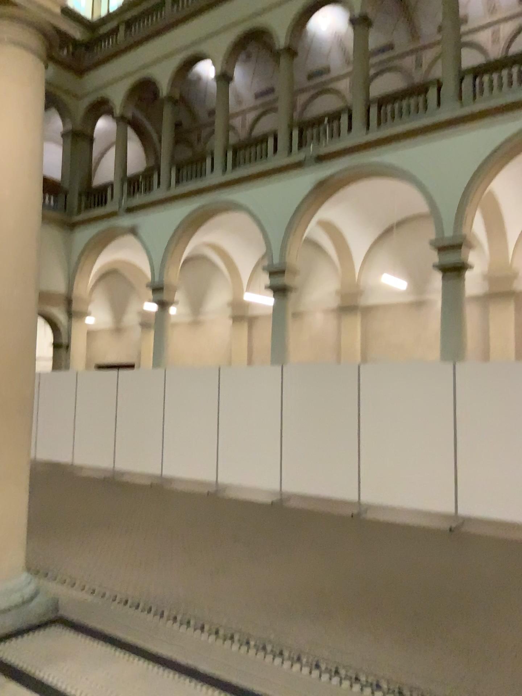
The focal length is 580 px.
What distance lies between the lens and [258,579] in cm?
444

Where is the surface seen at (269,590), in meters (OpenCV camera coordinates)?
(0.05, 1.79, 4.27)

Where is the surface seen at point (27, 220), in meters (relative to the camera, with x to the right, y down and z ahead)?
(-1.63, -0.87, 4.04)

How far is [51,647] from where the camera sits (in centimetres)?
347

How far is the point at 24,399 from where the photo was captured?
13.0 feet

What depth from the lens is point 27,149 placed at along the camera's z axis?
4.05m

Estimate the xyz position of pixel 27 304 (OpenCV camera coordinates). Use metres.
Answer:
(-1.61, -0.28, 3.99)

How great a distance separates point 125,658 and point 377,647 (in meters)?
1.53

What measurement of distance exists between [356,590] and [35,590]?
2.22m

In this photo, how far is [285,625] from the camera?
3818 millimetres

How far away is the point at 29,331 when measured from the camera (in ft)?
13.1

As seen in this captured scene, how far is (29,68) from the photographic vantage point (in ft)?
13.6

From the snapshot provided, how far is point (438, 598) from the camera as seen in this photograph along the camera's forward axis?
161 inches

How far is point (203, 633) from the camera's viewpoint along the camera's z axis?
12.2 ft
